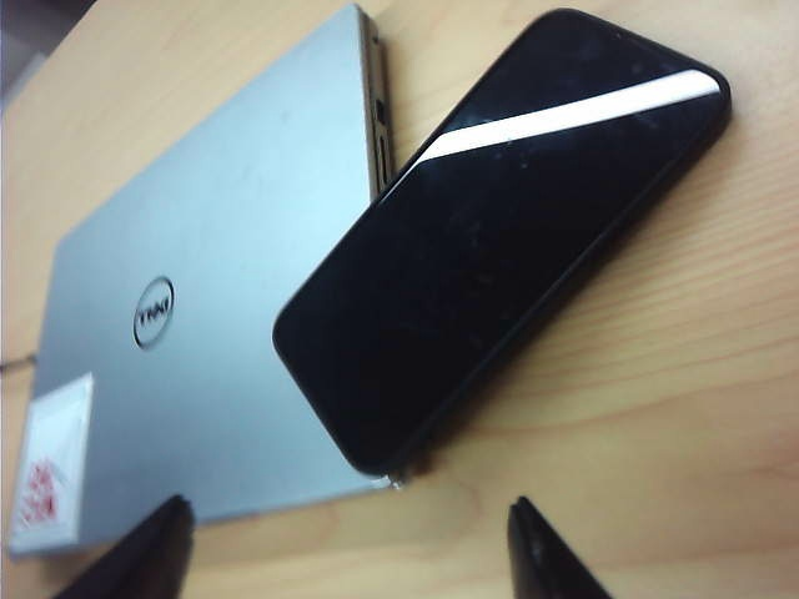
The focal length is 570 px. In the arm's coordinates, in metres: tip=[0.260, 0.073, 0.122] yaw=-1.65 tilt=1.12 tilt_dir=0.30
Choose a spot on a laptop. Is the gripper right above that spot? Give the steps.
Laptop: at (201, 337)
Where the gripper would land: (578, 543)
Gap right in the image ~ -0.172 m
Gap up in the image ~ 0.093 m
Image right, in the arm's axes = (cos(yaw), sin(yaw)) = (cos(-1.65), sin(-1.65)) = (-0.079, -0.997)
Image up, in the arm's axes = (-sin(yaw), cos(yaw)) = (0.997, -0.079)
Move = gap right * image right + gap up * image up = -0.172 * (-0.079, -0.997) + 0.093 * (0.997, -0.079) = (0.106, 0.164) m
Goal = tip + move = (0.260, 0.073) + (0.106, 0.164) = (0.366, 0.237) m
Distance to move = sqrt(0.106**2 + 0.164**2) = 0.195 m
Lined up (within 0.02 m)? 0.195 >= 0.02, so no
